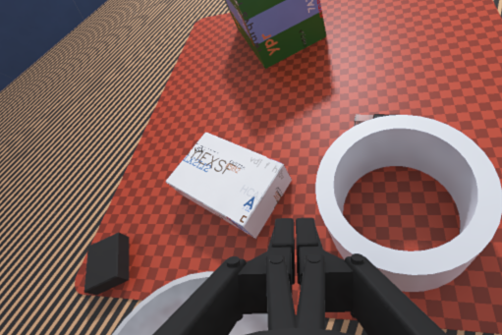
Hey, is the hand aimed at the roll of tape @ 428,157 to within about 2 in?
no
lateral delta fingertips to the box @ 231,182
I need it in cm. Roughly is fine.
left: 5 cm
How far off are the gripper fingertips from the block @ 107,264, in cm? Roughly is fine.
approx. 17 cm
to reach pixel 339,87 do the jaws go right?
yes
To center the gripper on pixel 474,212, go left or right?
right
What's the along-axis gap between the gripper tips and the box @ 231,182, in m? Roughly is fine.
approx. 0.09 m
